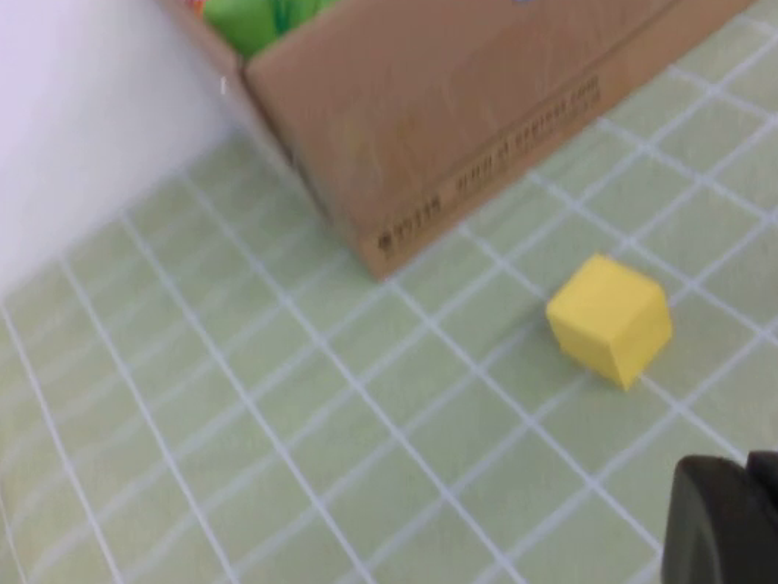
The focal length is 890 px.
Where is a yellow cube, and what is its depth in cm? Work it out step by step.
Pixel: (608, 317)
Edges: (568, 281), (655, 354)
Apparent size = √((655 - 568)² + (354 - 281)²) = 114 px
Real size ≈ 4.9 cm
Distance = focal length × real size / apparent size = 890 × 4.9 / 114 = 38.3 cm
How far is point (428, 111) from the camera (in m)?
0.420
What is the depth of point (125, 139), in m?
0.592
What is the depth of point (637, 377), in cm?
39.0
